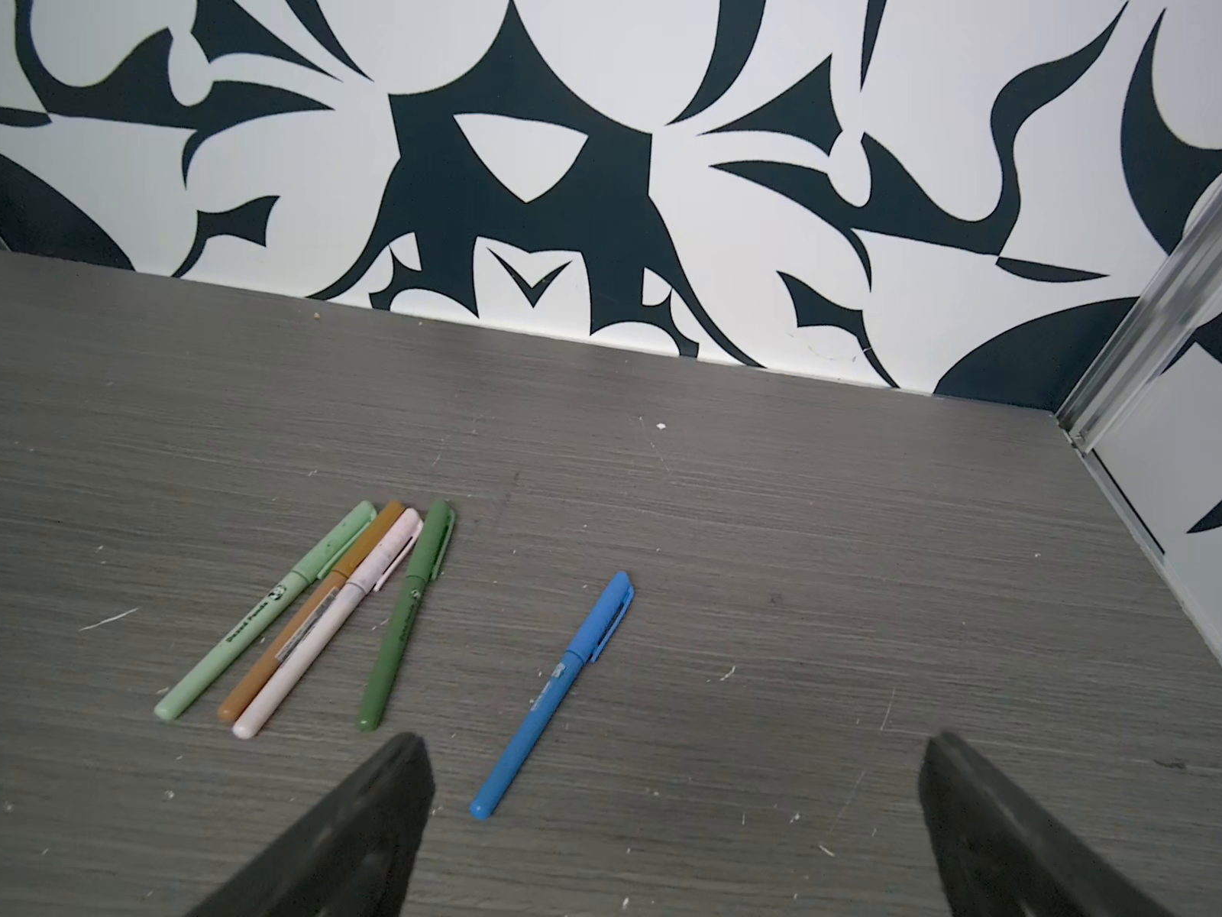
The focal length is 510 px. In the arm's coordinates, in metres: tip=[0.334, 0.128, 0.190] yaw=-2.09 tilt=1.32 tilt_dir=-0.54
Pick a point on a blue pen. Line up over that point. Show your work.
Blue pen: at (553, 690)
Going straight down, the gripper lands: below the picture
Error right in the picture ≈ -0.053 m
Error up in the picture ≈ 0.095 m
Picture right, in the arm's axes = (cos(yaw), sin(yaw)) = (cos(-2.09), sin(-2.09)) = (-0.496, -0.868)
Picture up, in the arm's axes = (-sin(yaw), cos(yaw)) = (0.868, -0.496)
Move = error right · picture right + error up · picture up = -0.053 · (-0.496, -0.868) + 0.095 · (0.868, -0.496) = (0.109, -0.001) m
Goal = tip + move = (0.334, 0.128) + (0.109, -0.001) = (0.443, 0.127) m
Distance to move = √(0.109² + (-0.001)²) = 0.109 m
Lined up already (within 0.02 m)? 0.109 ≥ 0.02, so no
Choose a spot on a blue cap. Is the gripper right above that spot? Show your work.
Blue cap: at (609, 616)
Going straight down, the gripper lands: below the picture
Error right in the picture ≈ -0.027 m
Error up in the picture ≈ 0.139 m
Picture right, in the arm's axes = (cos(yaw), sin(yaw)) = (cos(-2.09), sin(-2.09)) = (-0.496, -0.868)
Picture up, in the arm's axes = (-sin(yaw), cos(yaw)) = (0.868, -0.496)
Move = error right · picture right + error up · picture up = -0.027 · (-0.496, -0.868) + 0.139 · (0.868, -0.496) = (0.134, -0.046) m
Goal = tip + move = (0.334, 0.128) + (0.134, -0.046) = (0.468, 0.082) m
Distance to move = √(0.134² + (-0.046)²) = 0.142 m
Lined up (within 0.02 m)? 0.142 ≥ 0.02, so no
